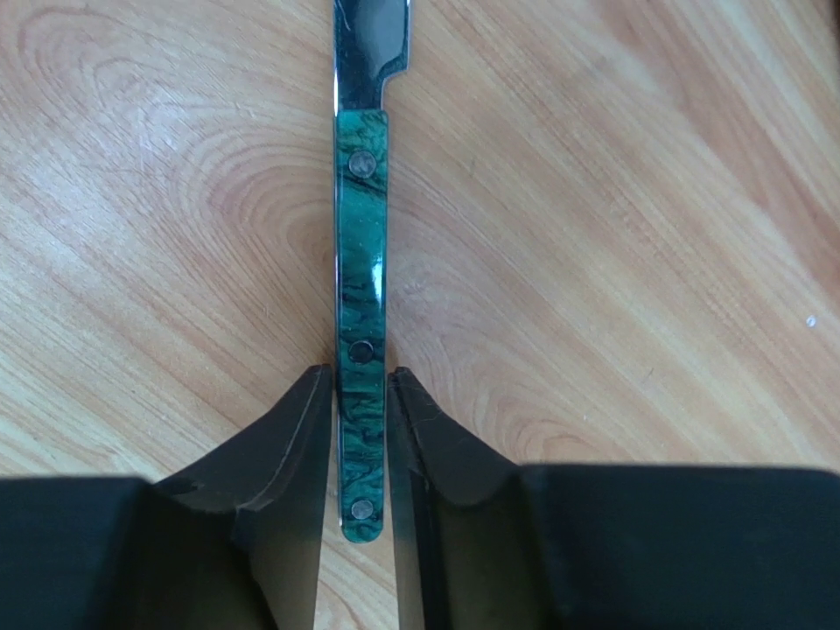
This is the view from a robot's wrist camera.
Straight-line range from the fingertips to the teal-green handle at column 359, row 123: 6 centimetres.
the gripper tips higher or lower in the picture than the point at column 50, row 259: Lower.
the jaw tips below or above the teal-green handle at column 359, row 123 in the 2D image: Below.
